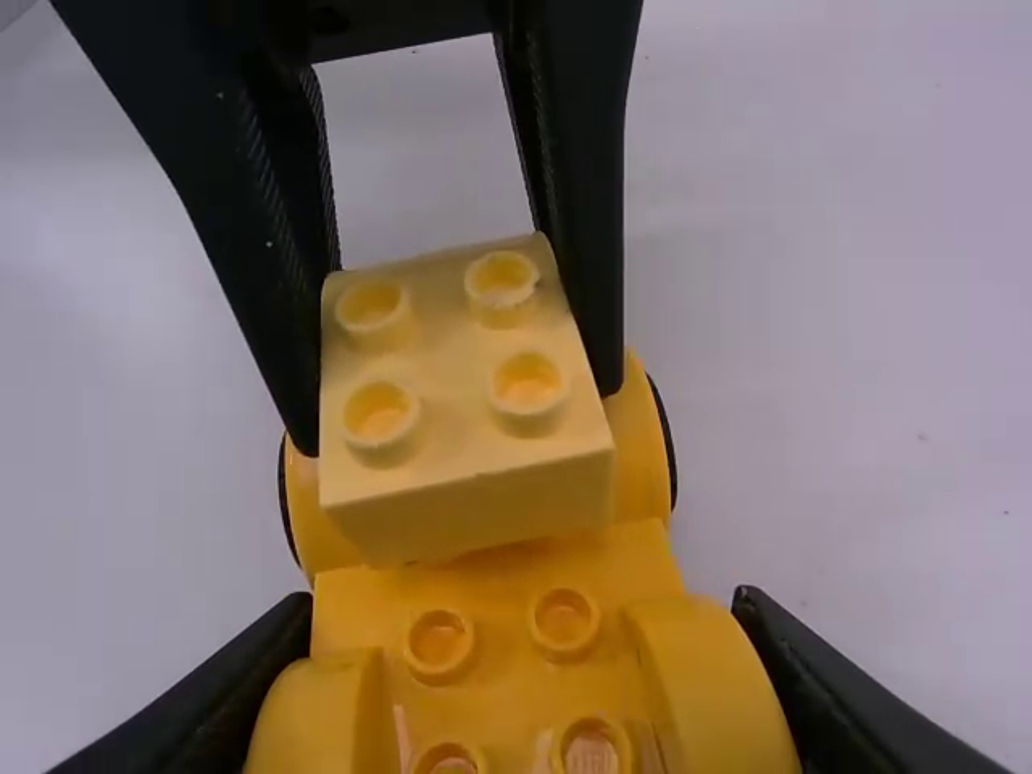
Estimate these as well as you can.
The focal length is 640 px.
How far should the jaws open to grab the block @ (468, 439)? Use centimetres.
Around 3.3 centimeters.
